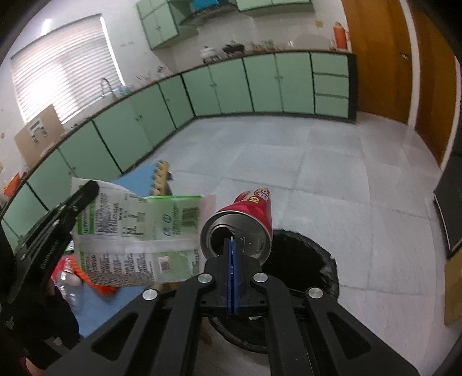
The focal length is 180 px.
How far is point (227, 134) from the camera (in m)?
1.75
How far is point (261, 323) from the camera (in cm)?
43.3
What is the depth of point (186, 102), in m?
2.19
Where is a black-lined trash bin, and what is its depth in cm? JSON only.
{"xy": [297, 260], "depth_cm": 48.1}
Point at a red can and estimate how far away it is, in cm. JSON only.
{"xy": [246, 219], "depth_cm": 12.1}
